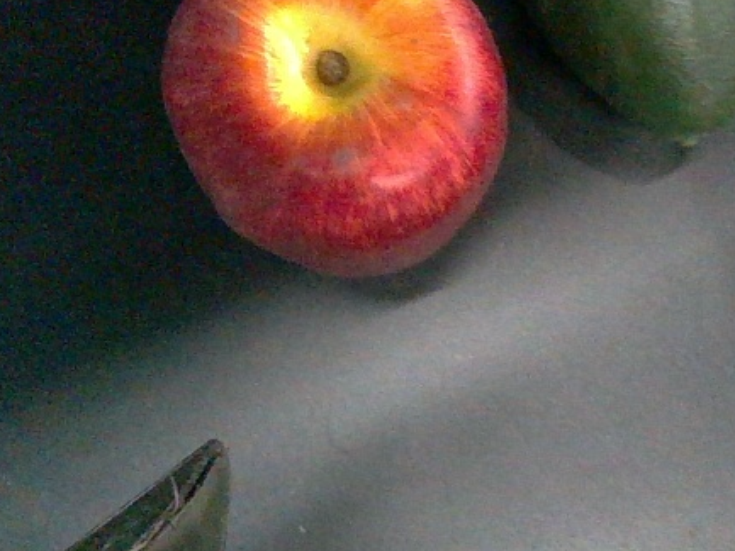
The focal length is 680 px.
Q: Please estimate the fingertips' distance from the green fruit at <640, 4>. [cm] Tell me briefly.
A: approx 12 cm
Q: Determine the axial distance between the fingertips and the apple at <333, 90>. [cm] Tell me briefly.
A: 6 cm.
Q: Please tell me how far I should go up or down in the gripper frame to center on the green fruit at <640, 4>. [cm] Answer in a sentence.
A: It's 5 cm up in the gripper's frame.
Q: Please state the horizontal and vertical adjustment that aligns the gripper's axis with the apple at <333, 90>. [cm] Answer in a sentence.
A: It's 3 cm to the left and 4 cm up.
